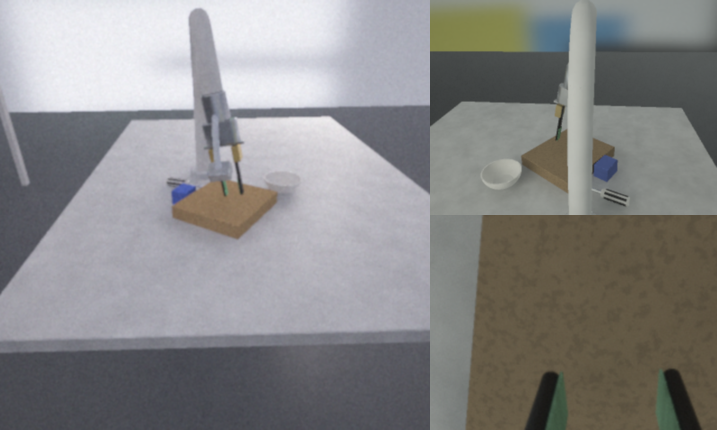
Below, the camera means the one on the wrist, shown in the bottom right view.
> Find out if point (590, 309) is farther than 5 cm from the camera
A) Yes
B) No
A
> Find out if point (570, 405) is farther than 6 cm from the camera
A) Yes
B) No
A
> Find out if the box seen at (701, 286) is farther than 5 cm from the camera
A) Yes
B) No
A
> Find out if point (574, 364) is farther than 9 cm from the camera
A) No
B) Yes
B
